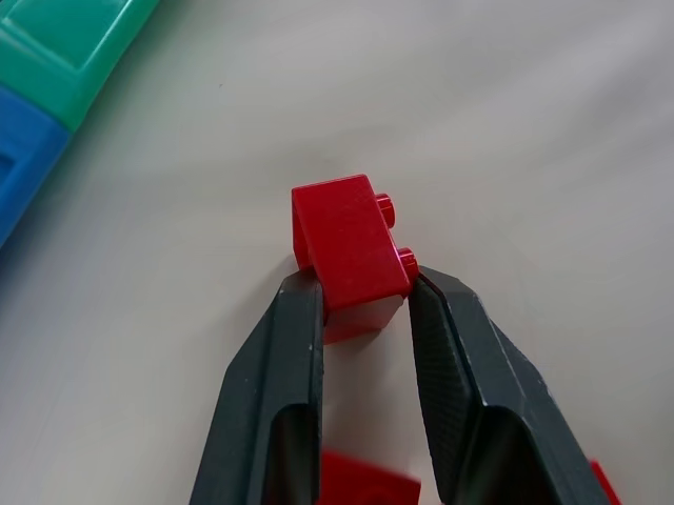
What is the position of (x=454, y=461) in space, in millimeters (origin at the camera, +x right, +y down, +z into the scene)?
(19, 33, 65)

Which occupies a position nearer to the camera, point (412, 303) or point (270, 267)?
point (412, 303)

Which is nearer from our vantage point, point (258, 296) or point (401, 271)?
point (401, 271)

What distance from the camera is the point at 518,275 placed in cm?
11.9

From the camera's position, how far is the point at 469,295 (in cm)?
7.7

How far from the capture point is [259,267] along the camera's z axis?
0.12 metres

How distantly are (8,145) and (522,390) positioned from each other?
0.13m

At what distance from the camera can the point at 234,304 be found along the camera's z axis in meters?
0.12

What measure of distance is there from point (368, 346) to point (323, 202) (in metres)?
0.04

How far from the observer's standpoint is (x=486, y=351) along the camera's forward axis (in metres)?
0.07

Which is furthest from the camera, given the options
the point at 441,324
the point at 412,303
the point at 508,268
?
the point at 508,268

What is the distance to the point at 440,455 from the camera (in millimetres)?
71

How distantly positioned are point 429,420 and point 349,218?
4.5cm

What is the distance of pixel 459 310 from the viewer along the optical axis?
0.07m

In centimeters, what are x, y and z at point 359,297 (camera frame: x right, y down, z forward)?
(0.5, 0.9, 8.5)

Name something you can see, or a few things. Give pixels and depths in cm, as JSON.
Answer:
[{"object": "red block", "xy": [350, 243], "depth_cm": 9.1}]

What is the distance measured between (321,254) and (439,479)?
0.05m

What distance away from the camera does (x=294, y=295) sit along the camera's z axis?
0.08m
